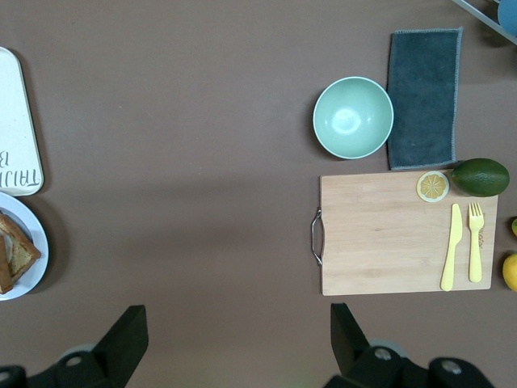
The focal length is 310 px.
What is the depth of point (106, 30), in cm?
54.5
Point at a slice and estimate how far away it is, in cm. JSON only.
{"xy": [24, 252], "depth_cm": 57.1}
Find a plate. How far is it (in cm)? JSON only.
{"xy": [11, 206], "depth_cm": 57.2}
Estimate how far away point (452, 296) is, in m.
0.615
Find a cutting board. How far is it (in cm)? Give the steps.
Location: (386, 236)
Edge pixels: (324, 234), (494, 228)
Size in the image = √((494 - 324)² + (234 - 228)²) = 170 px
Physical size ≈ 32.3 cm
Distance from the camera = focal length × physical size / size in the image = 310 × 32.3 / 170 = 58.9 cm
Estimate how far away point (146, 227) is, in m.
0.606
